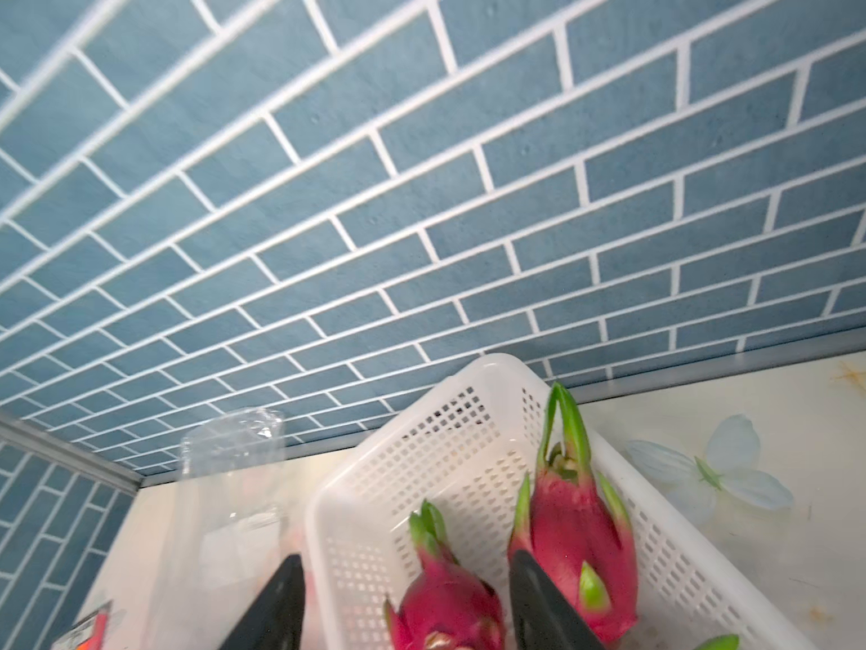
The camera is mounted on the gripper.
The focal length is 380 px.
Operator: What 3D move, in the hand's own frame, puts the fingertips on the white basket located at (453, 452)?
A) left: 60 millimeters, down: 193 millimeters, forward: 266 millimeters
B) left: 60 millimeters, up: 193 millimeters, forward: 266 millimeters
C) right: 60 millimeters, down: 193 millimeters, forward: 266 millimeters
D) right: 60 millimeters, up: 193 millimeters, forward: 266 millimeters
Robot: C) right: 60 millimeters, down: 193 millimeters, forward: 266 millimeters
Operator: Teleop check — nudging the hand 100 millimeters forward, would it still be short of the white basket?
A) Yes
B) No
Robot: A) Yes
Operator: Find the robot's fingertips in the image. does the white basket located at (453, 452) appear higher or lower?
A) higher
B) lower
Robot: A) higher
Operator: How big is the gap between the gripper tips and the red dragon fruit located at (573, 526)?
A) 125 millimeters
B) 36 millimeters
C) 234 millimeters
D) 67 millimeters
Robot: C) 234 millimeters
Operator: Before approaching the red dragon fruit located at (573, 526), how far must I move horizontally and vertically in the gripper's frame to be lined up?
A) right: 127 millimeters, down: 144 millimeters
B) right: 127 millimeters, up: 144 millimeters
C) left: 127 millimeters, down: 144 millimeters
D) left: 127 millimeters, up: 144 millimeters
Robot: A) right: 127 millimeters, down: 144 millimeters
